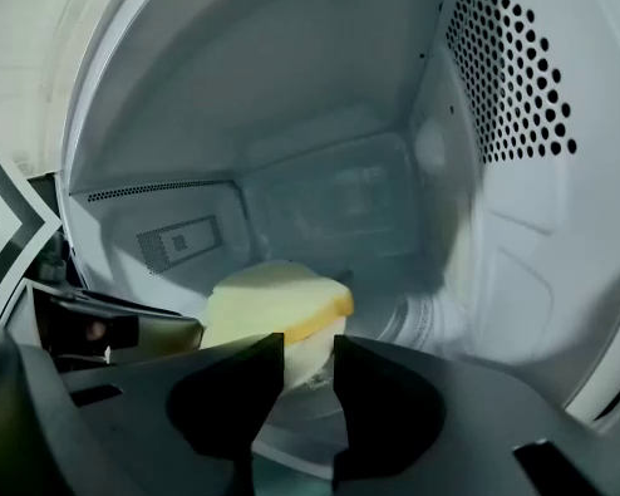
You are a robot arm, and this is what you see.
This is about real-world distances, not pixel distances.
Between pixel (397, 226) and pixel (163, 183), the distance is 31 cm.
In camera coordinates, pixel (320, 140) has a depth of 22 cm.
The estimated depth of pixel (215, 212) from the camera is 30 cm.
